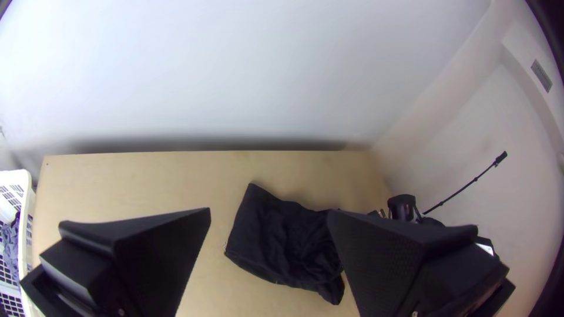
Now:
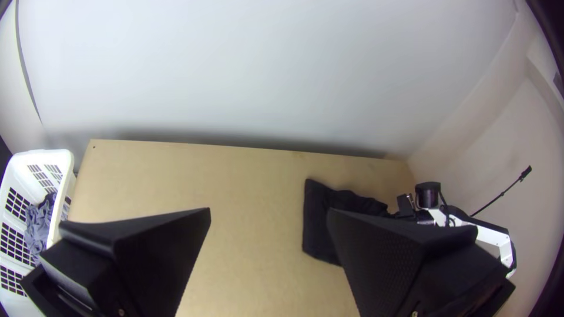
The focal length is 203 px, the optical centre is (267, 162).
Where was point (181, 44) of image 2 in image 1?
[116, 54]
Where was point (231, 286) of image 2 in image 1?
hidden
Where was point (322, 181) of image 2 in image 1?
[267, 183]
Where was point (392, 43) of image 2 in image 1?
[343, 30]
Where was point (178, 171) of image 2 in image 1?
[121, 183]
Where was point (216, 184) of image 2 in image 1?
[157, 193]
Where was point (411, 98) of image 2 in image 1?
[369, 86]
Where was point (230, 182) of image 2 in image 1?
[170, 190]
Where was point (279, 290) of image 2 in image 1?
[226, 297]
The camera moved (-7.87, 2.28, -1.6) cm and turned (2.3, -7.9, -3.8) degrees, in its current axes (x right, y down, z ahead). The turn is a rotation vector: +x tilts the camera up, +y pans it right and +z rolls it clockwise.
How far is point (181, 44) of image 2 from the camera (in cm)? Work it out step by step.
Same point in image 1: (116, 54)
Lens distortion: too large to triangulate
Estimated depth ≈ 37.8 cm
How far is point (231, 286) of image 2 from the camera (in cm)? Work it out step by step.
Same point in image 1: hidden, so can't triangulate
Estimated depth ≈ 32.8 cm
